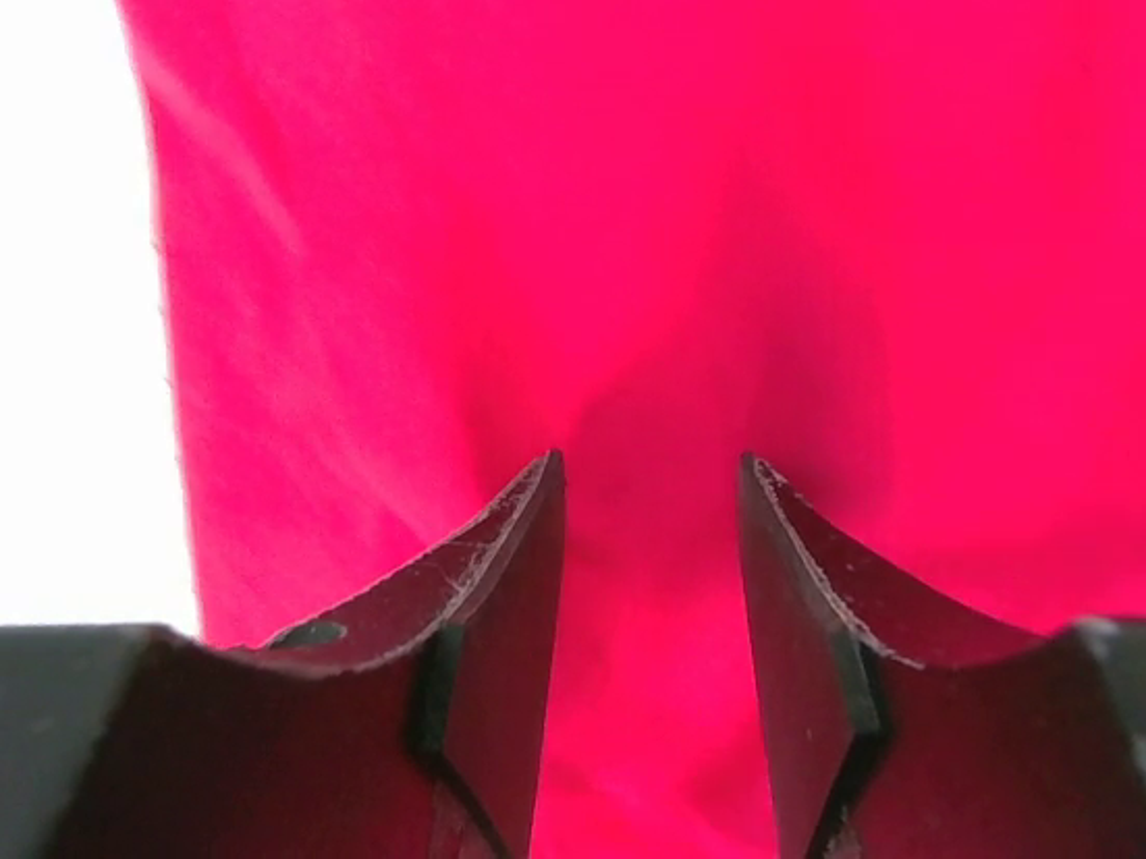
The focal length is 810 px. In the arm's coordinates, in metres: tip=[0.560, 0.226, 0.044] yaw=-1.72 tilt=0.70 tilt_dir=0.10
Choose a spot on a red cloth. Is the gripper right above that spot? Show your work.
Red cloth: at (906, 183)
Going straight down, the gripper lands at: (667, 450)
Gap right in the picture: about 0.044 m
Gap up in the picture: about 0.052 m
Picture right, in the arm's axes = (cos(yaw), sin(yaw)) = (cos(-1.72), sin(-1.72)) = (-0.149, -0.989)
Picture up, in the arm's axes = (-sin(yaw), cos(yaw)) = (0.989, -0.149)
Move = gap right * picture right + gap up * picture up = 0.044 * (-0.149, -0.989) + 0.052 * (0.989, -0.149) = (0.045, -0.051) m
Goal = tip + move = (0.560, 0.226) + (0.045, -0.051) = (0.605, 0.175) m
Length of the move = sqrt(0.045^2 + (-0.051)^2) = 0.068 m
Lined up (within 0.02 m)? 0.068 >= 0.02, so no
